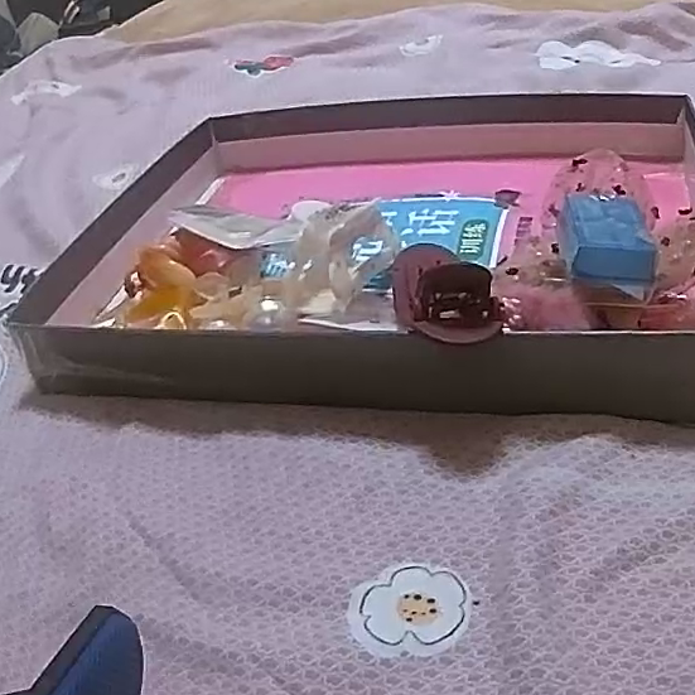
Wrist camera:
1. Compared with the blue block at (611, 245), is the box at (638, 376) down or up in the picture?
down
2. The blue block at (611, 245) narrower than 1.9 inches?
yes
